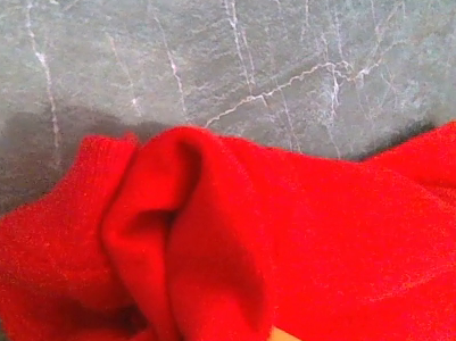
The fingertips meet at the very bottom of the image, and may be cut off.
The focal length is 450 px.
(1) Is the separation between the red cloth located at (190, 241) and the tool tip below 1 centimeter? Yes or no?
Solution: no
